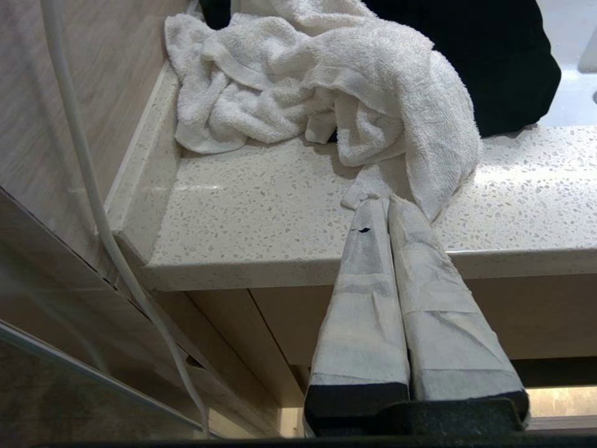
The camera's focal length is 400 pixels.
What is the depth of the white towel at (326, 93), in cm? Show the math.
Real size: about 29.0 cm
Edge pixels: (165, 35), (479, 148)
Size in the image = sqrt((479 - 165)^2 + (148 - 35)^2) = 334 px
Distance from the camera = focal length * real size / size in the image = 400 * 29.0 / 334 = 34.7 cm
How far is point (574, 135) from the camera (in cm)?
36.2
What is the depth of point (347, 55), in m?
0.30
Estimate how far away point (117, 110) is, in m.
0.28
